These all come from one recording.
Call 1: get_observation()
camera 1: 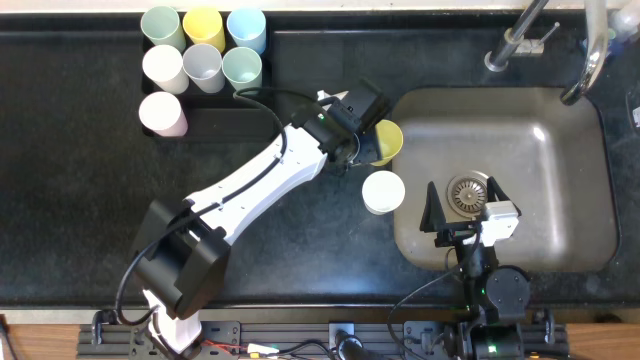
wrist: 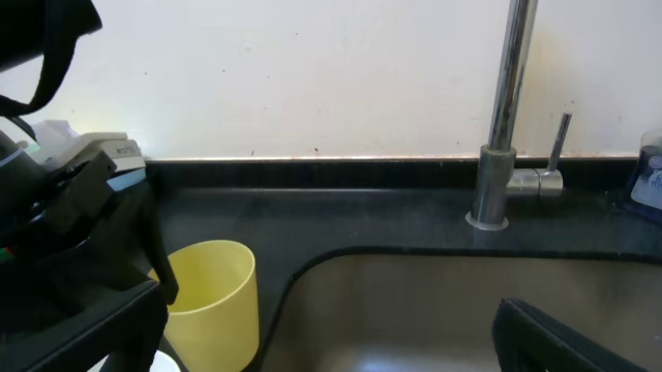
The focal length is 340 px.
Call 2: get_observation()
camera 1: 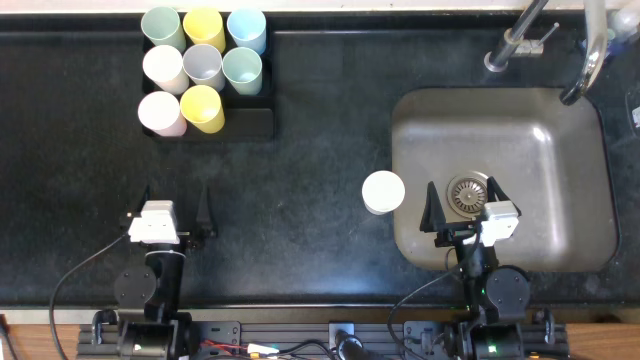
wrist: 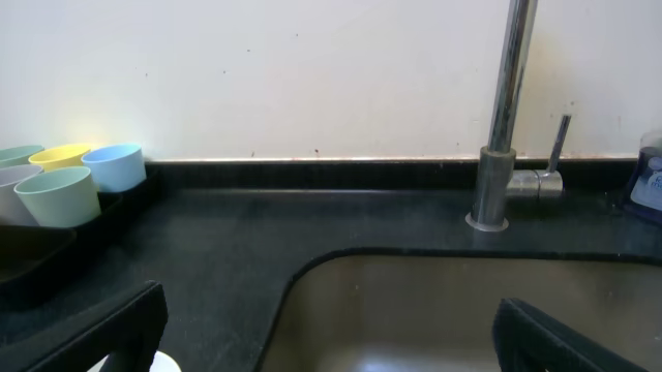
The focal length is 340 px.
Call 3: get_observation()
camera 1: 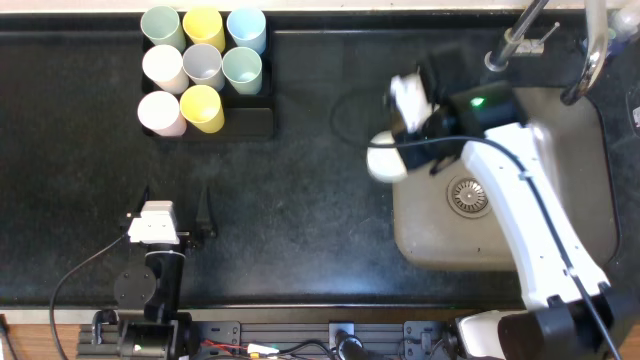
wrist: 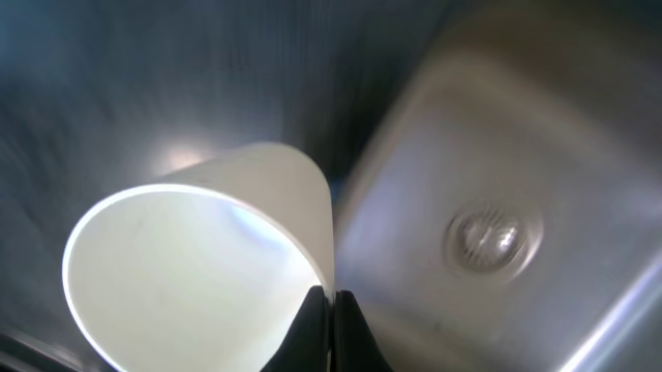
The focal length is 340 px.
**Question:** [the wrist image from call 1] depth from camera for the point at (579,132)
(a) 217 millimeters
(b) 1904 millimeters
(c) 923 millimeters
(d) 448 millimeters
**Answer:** (d)

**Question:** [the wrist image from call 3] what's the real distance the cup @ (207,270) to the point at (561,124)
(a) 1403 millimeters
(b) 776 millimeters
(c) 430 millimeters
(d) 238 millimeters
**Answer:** (d)

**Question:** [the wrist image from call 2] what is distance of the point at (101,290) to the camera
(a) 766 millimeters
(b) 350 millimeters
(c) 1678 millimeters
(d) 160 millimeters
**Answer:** (b)

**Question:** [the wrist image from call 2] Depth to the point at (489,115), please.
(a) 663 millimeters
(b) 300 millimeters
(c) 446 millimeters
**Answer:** (c)

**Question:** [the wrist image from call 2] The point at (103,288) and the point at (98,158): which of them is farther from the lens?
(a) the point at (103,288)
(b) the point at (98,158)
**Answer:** (b)

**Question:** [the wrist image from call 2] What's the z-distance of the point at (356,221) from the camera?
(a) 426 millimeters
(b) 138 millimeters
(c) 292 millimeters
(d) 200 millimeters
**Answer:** (a)

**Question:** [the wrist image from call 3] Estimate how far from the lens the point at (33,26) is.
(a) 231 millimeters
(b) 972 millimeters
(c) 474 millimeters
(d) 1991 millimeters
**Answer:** (a)

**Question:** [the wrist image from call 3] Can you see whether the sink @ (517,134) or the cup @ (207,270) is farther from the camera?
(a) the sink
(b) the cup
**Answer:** (a)

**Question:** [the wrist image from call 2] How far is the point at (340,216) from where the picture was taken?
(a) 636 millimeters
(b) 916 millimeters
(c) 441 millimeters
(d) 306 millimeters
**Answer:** (c)

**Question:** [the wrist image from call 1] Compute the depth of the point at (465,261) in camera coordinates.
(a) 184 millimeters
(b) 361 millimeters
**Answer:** (b)

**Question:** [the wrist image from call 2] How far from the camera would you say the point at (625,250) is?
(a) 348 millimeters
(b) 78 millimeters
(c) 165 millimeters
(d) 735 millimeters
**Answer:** (a)

